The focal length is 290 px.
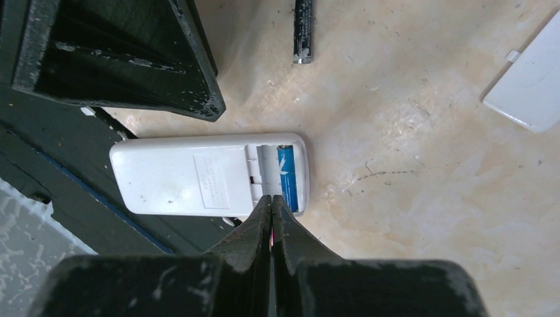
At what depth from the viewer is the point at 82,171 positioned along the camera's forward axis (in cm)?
22.2

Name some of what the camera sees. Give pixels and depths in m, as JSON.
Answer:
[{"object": "white battery cover", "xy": [528, 86], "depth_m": 0.137}, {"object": "remote control", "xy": [199, 174], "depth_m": 0.182}]

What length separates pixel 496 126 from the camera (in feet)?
0.493

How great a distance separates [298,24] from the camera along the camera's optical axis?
0.145 meters

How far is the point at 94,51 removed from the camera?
98mm

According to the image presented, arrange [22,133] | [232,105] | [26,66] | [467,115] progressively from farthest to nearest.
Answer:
[22,133]
[232,105]
[467,115]
[26,66]

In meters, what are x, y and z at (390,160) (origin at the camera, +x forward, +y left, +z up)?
(0.170, -0.066, 0.000)

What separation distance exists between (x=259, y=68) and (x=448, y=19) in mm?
99

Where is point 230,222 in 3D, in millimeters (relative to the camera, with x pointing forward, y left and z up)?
(212, 37, -46)

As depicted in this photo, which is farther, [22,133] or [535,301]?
[22,133]

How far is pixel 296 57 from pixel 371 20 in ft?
0.139

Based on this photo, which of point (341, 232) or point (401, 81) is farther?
point (341, 232)

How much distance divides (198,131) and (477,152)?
168 millimetres

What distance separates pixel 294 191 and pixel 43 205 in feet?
0.727

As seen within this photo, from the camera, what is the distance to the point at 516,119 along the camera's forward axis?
14.2 centimetres

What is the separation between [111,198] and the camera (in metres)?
0.227

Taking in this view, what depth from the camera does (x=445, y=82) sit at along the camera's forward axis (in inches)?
5.82

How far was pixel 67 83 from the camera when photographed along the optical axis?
0.104 meters
